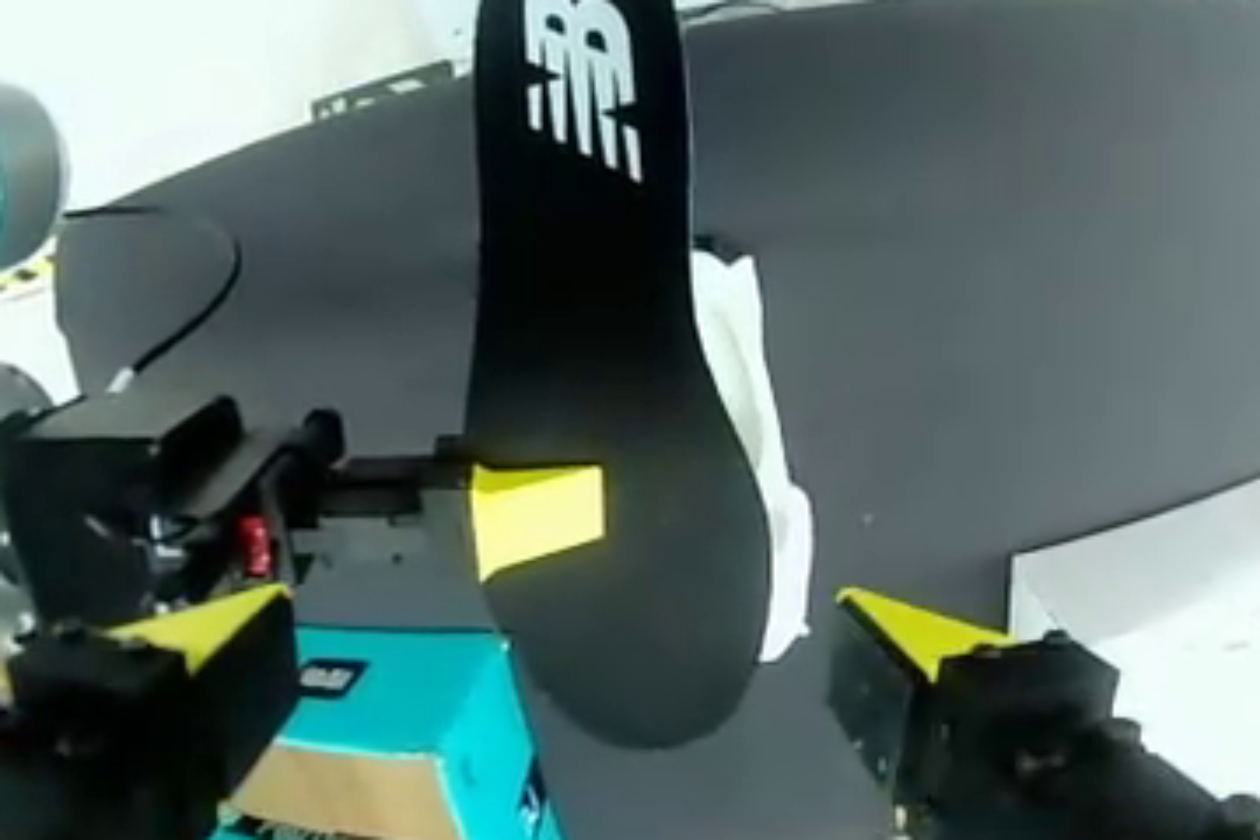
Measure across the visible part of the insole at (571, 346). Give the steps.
Actual span ≈ 6.1 cm
Endpoints: (474, 360), (696, 330)
Apparent span = √((696 − 474)² + (360 − 330)²) = 224 px
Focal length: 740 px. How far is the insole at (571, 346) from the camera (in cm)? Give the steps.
Depth = focal length × actual span ÷ apparent span = 740 × 6.1 ÷ 224 = 20.2 cm
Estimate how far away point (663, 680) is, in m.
0.22
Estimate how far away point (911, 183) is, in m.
0.44
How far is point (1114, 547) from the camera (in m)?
0.41
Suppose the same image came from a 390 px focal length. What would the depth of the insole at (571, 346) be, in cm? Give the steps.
Depth = focal length × actual span ÷ apparent span = 390 × 6.1 ÷ 224 = 10.6 cm
